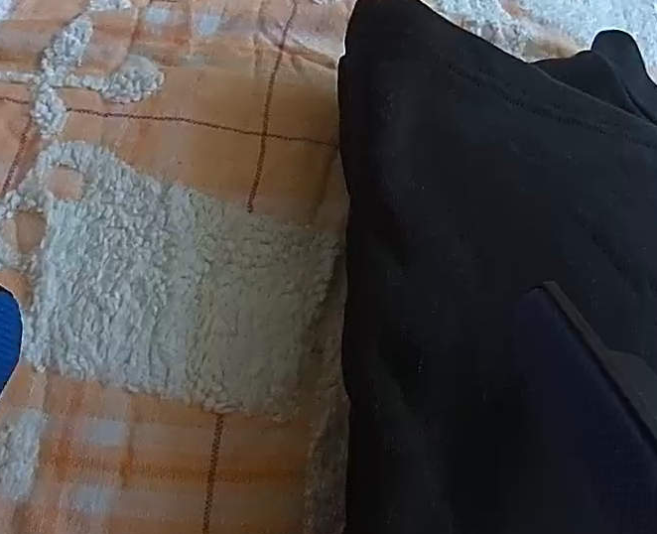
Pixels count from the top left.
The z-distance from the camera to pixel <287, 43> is 226 millimeters.
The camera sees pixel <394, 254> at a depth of 166 millimeters.
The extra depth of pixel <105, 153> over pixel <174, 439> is 26 millimeters.
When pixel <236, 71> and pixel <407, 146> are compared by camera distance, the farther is pixel <236, 71>.
